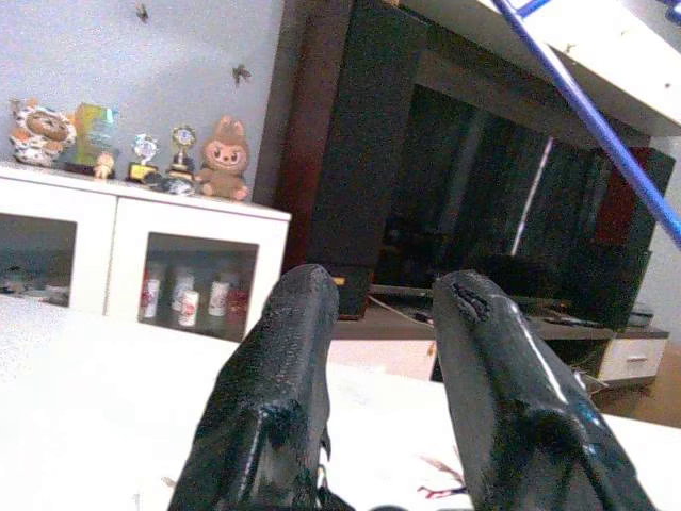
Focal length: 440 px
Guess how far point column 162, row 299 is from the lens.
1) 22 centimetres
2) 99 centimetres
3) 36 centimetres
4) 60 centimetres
2)
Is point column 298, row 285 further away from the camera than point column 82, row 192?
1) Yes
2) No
2)
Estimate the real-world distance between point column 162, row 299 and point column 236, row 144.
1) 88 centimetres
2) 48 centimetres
2)
